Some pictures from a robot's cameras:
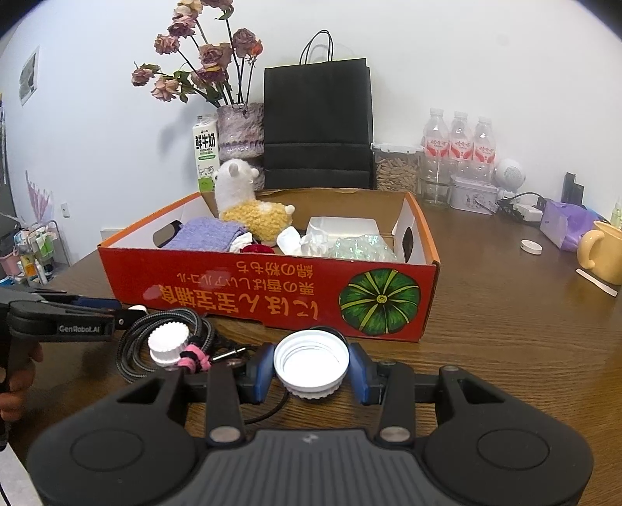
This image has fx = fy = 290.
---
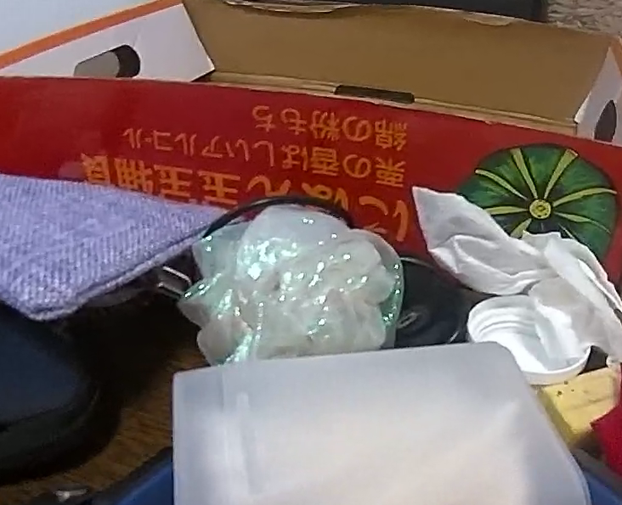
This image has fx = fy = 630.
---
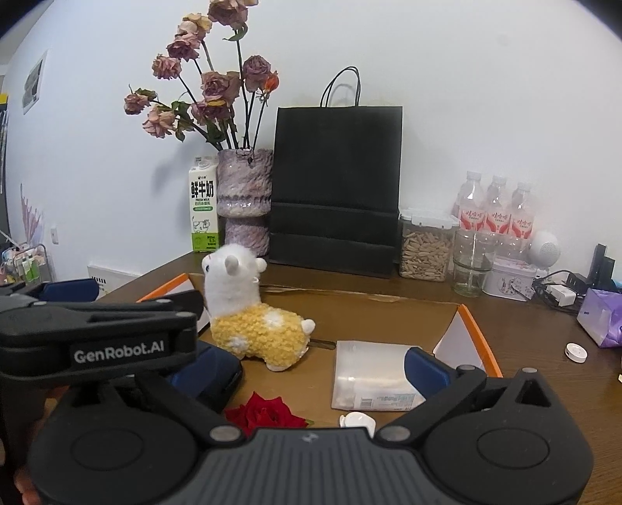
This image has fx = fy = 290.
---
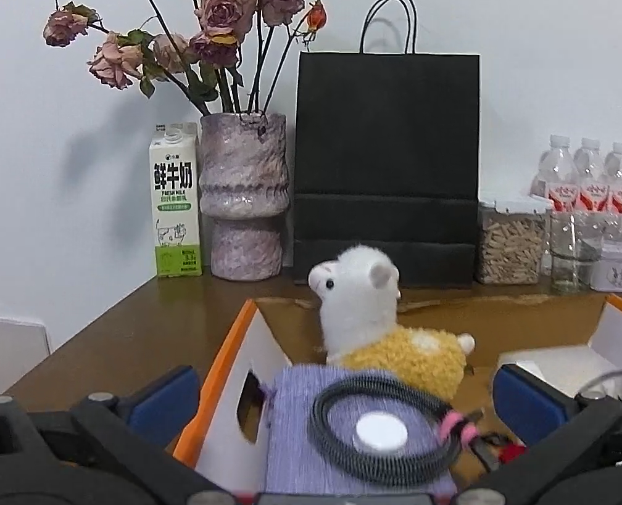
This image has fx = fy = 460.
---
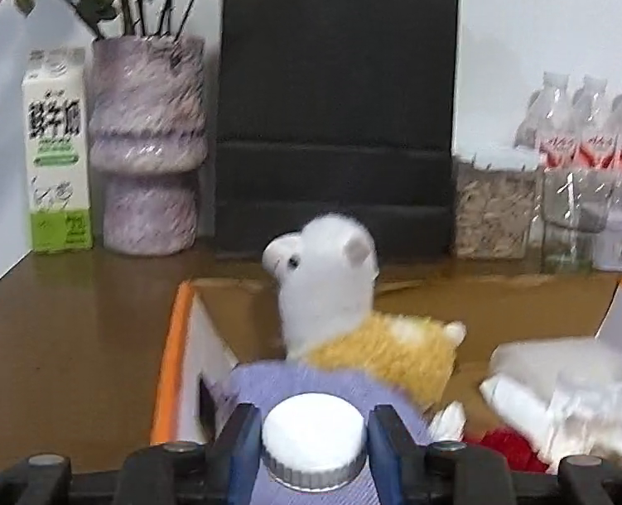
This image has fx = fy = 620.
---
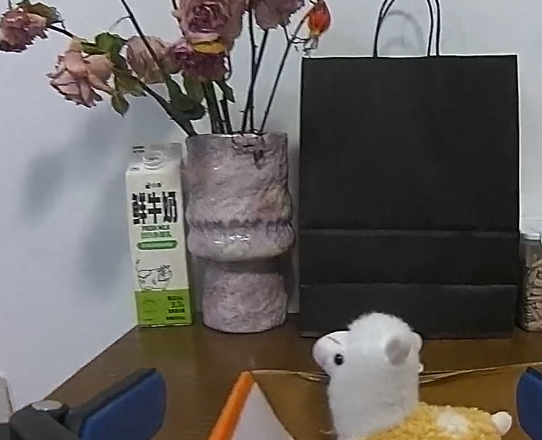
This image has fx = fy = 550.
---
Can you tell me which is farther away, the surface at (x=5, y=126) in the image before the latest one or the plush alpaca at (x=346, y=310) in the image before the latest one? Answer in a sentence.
Of the pair the surface at (x=5, y=126) in the image before the latest one and the plush alpaca at (x=346, y=310) in the image before the latest one, the one farther out is the surface at (x=5, y=126) in the image before the latest one.
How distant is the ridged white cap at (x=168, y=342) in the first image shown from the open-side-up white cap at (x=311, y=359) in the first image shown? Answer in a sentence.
The direct distance between the open-side-up white cap at (x=311, y=359) in the first image shown and the ridged white cap at (x=168, y=342) in the first image shown works out to 5.2 in.
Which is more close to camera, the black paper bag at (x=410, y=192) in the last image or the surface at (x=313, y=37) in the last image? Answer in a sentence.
Comparing how far the black paper bag at (x=410, y=192) in the last image and the surface at (x=313, y=37) in the last image are from the camera, the nearer is the surface at (x=313, y=37) in the last image.
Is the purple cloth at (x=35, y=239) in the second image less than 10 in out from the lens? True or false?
True
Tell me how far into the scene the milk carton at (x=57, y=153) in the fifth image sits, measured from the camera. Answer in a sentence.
Relative to the camera, the milk carton at (x=57, y=153) in the fifth image sits at a depth of 25.8 in.
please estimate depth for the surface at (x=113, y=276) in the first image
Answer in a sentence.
The camera sees the surface at (x=113, y=276) in the first image at a depth of 10.4 in.
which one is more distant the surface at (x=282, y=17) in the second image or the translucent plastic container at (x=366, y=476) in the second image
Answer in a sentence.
Of the pair the surface at (x=282, y=17) in the second image and the translucent plastic container at (x=366, y=476) in the second image, the one farther out is the surface at (x=282, y=17) in the second image.
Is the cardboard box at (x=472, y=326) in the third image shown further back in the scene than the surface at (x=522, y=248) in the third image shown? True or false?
False
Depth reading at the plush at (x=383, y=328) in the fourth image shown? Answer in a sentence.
The distance from the camera to the plush at (x=383, y=328) in the fourth image shown is 12.7 in.
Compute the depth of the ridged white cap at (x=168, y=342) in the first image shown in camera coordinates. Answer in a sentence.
The range from the camera to the ridged white cap at (x=168, y=342) in the first image shown is 8.2 in.
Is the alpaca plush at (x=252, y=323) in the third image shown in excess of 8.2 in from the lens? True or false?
True
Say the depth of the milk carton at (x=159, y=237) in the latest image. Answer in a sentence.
The milk carton at (x=159, y=237) in the latest image sits 27.4 in from the camera.
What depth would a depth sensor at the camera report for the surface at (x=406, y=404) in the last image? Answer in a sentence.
The surface at (x=406, y=404) in the last image sits 12.2 in from the camera.
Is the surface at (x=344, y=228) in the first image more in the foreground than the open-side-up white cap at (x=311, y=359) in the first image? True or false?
False
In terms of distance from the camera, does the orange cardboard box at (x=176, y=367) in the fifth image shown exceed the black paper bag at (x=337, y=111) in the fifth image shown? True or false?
False
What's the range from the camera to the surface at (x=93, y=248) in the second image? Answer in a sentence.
The estimated depth of the surface at (x=93, y=248) in the second image from the camera is 6.6 in.
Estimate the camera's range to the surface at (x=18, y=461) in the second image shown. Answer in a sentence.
The z-distance from the camera to the surface at (x=18, y=461) in the second image shown is 6.2 in.
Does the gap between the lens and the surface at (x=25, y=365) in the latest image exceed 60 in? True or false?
False
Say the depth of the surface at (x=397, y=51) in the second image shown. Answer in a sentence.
The surface at (x=397, y=51) in the second image shown sits 17.1 in from the camera.
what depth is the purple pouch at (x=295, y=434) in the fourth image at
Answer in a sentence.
Seen from the camera, the purple pouch at (x=295, y=434) in the fourth image lies at a depth of 9.8 in.
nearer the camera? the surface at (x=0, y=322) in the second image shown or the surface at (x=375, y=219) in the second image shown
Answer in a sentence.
Looking at the surface at (x=0, y=322) in the second image shown and the surface at (x=375, y=219) in the second image shown, what sits nearer the lens is the surface at (x=0, y=322) in the second image shown.
